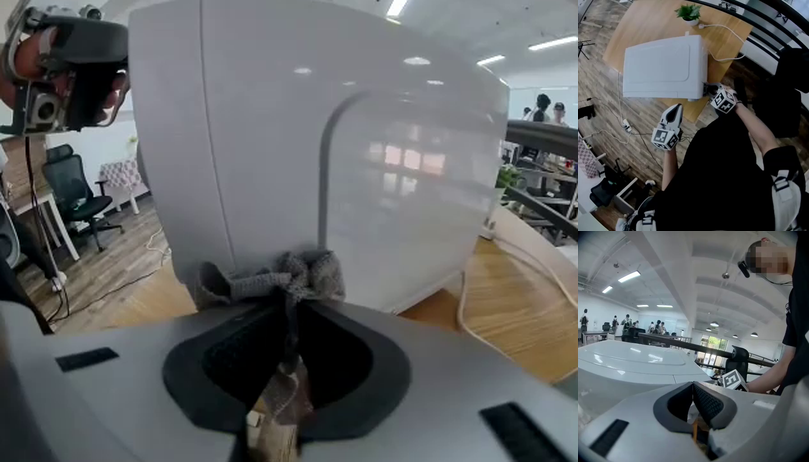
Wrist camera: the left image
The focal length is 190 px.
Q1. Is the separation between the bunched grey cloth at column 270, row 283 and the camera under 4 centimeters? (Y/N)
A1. N

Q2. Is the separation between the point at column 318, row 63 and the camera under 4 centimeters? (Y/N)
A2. N

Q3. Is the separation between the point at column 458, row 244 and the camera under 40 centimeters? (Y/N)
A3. Y

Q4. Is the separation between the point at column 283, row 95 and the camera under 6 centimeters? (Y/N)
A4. N

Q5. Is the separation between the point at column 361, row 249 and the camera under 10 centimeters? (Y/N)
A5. N

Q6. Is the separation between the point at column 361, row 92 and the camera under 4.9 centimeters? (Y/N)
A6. N

